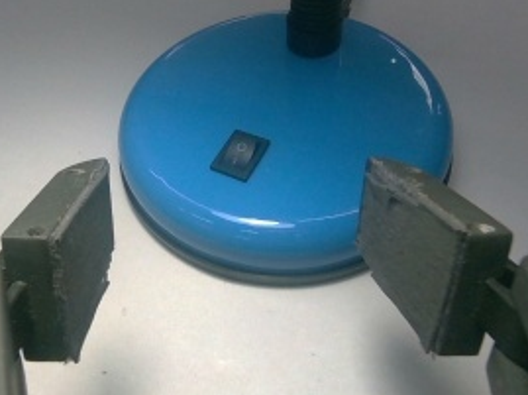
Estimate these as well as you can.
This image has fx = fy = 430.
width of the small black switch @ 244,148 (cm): 1.5
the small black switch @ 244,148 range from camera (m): 0.163
